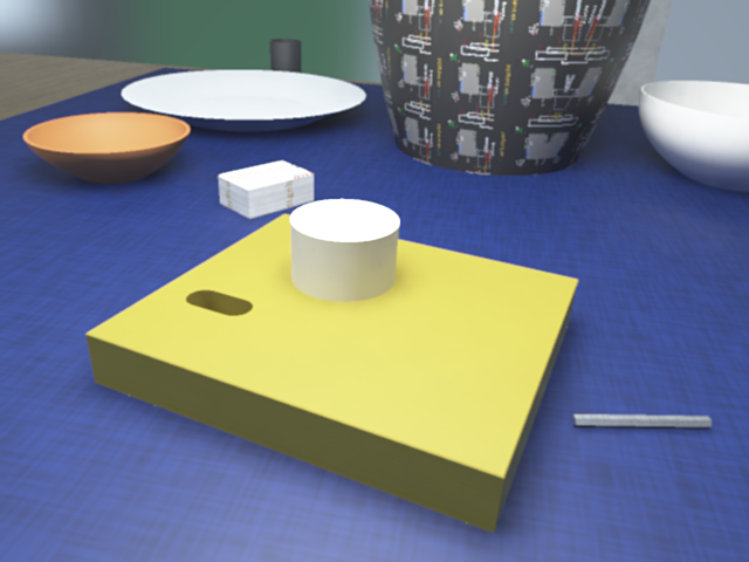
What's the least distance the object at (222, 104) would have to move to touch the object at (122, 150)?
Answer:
40 mm
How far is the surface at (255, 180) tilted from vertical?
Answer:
88°
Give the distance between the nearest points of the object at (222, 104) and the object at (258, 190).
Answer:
115 mm
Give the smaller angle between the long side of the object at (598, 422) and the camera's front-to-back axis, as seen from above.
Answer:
87°
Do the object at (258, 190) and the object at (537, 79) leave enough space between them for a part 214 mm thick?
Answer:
no
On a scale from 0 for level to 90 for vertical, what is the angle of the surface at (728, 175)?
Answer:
42°
